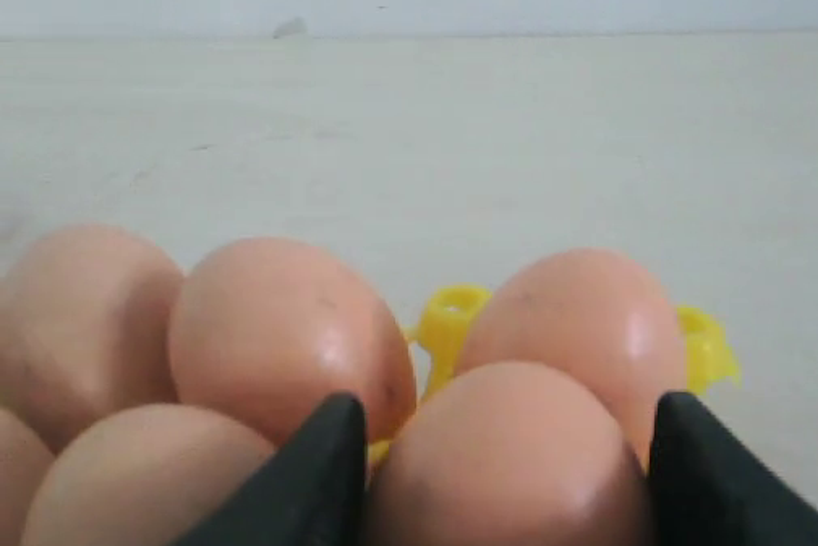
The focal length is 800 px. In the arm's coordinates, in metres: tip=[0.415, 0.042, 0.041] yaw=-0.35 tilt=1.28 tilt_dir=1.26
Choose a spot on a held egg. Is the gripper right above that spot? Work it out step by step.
Held egg: at (506, 533)
Where the gripper would land: (512, 452)
Offset right in the image ≈ 0.001 m
Offset up in the image ≈ -0.024 m
Image right, in the arm's axes = (cos(yaw), sin(yaw)) = (cos(-0.35), sin(-0.35)) = (0.939, -0.343)
Image up, in the arm's axes = (-sin(yaw), cos(yaw)) = (0.343, 0.939)
Move = offset right * image right + offset up * image up = 0.001 * (0.939, -0.343) + (-0.024) * (0.343, 0.939) = (-0.007, -0.023) m
Target = tip + move = (0.415, 0.042) + (-0.007, -0.023) = (0.408, 0.019) m
Length of the move = sqrt((-0.007)^2 + (-0.023)^2) = 0.024 m
Lined up (within 0.02 m)? 0.024 >= 0.02, so no
